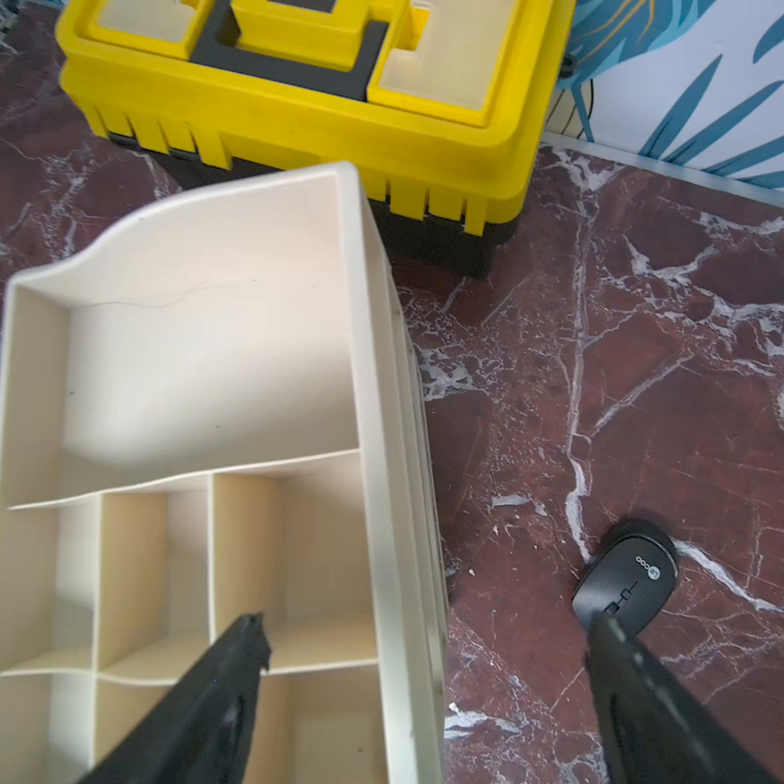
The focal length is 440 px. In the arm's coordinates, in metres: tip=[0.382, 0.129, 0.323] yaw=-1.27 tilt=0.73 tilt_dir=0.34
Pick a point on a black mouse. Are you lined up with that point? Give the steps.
Black mouse: pixel (627, 583)
Where the gripper would land, going straight down: (430, 603)
Offset right in the picture ≈ 0.152 m
Offset up in the picture ≈ -0.026 m (measured parallel to the ground, though from here the point appears above the landing spot)
Picture right, in the arm's axes = (cos(yaw), sin(yaw)) = (cos(-1.27), sin(-1.27)) = (0.296, -0.955)
Picture up, in the arm's axes = (-sin(yaw), cos(yaw)) = (0.955, 0.296)
Move = offset right · picture right + offset up · picture up = 0.152 · (0.296, -0.955) + (-0.026) · (0.955, 0.296) = (0.020, -0.153) m
New position = tip + move = (0.382, 0.129) + (0.020, -0.153) = (0.402, -0.024) m
Distance to move = √(0.020² + (-0.153)²) = 0.154 m
Lined up (within 0.02 m)? 0.154 ≥ 0.02, so no
